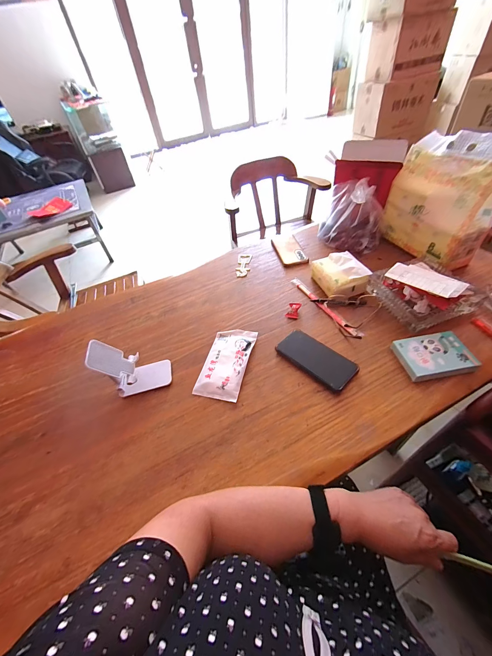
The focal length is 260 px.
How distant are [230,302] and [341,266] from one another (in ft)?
0.977

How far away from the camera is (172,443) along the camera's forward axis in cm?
46.7

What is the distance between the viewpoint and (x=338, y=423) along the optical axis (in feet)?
1.505

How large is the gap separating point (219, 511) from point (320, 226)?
0.815 m

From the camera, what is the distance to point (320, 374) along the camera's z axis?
513mm

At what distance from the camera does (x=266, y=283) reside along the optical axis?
0.744 m

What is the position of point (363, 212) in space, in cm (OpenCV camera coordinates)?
(32.6, -32.2, 73.4)

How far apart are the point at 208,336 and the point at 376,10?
93.83 inches

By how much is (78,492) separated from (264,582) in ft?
1.111

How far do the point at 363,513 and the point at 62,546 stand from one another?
43.1 cm

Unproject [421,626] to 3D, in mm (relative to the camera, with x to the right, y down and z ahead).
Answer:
(511, 871, 772)

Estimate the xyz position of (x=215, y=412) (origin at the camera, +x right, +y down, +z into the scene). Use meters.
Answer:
(-0.057, 0.159, 0.496)

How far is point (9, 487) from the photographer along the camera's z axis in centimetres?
45.0

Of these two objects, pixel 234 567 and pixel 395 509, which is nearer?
pixel 234 567

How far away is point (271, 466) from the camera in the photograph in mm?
426

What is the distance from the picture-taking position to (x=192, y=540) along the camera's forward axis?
288 mm

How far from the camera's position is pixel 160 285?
2.612 feet

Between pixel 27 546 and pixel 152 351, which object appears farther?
pixel 152 351

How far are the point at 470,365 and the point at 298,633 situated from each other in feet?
1.586

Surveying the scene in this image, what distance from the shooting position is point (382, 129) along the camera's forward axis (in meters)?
1.891

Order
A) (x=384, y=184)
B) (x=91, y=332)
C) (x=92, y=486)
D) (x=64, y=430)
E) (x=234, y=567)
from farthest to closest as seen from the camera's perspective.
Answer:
(x=384, y=184), (x=91, y=332), (x=64, y=430), (x=92, y=486), (x=234, y=567)

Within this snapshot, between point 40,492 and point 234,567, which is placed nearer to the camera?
point 234,567

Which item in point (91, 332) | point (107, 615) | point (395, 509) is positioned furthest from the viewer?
point (91, 332)
